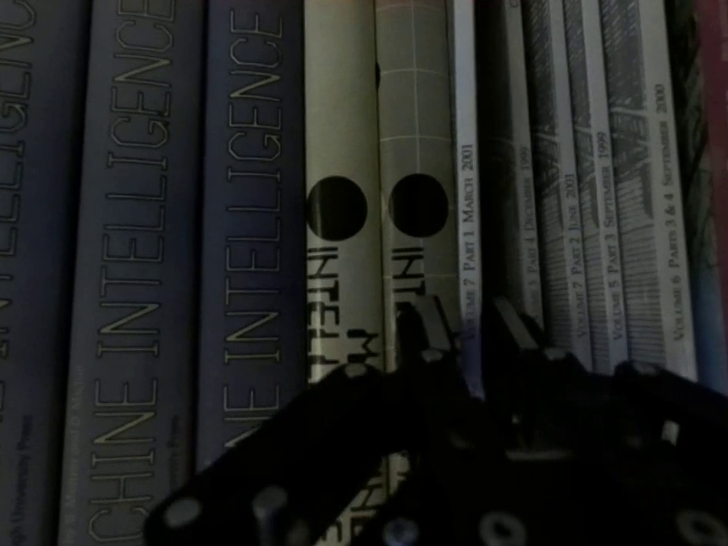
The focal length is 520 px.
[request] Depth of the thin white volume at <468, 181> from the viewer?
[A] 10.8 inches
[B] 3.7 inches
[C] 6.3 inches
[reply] [C]
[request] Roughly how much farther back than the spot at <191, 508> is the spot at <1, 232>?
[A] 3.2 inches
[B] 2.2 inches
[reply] [A]
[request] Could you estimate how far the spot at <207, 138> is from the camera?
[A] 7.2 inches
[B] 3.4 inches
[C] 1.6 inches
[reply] [A]
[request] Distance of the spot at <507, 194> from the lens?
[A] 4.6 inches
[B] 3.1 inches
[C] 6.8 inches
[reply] [C]
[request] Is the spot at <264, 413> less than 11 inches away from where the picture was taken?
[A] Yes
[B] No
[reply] [A]
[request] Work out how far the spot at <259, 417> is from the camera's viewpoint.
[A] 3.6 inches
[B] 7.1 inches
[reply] [B]
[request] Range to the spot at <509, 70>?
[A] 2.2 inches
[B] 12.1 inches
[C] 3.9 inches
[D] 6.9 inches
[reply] [D]
